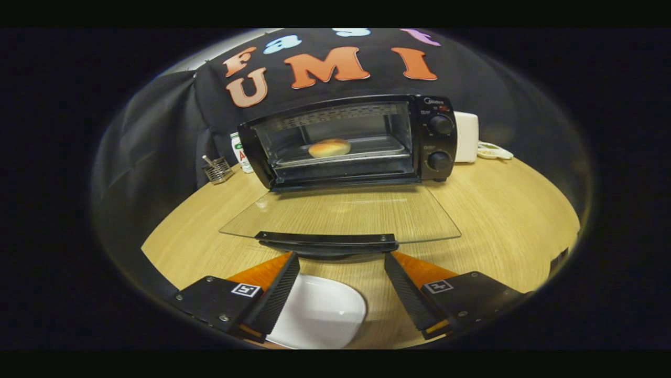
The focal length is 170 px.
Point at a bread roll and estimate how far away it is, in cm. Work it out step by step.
Location: (328, 147)
Edge pixels: (307, 150), (350, 145)
Span in pixels = √((350 - 307)² + (150 - 145)²) = 43 px
True span ≈ 8.3 cm
Depth = focal length × true span / span in pixels = 170 × 8.3 / 43 = 32.8 cm
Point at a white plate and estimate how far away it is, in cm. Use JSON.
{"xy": [320, 314], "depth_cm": 12.5}
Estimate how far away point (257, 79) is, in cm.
64.1
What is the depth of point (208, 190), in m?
0.561
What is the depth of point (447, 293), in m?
0.062
